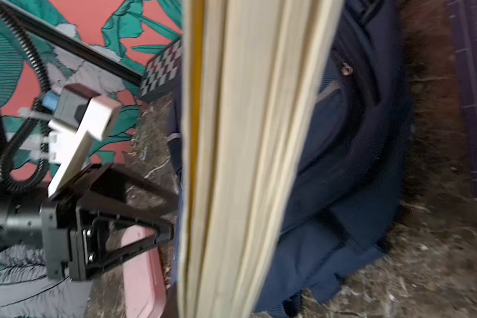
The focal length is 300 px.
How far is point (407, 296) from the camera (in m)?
0.227
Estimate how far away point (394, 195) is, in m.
0.243
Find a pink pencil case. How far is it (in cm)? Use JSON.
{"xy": [145, 288], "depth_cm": 47.8}
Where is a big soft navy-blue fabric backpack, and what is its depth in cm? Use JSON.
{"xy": [347, 186], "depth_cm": 24.5}
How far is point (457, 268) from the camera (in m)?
0.209
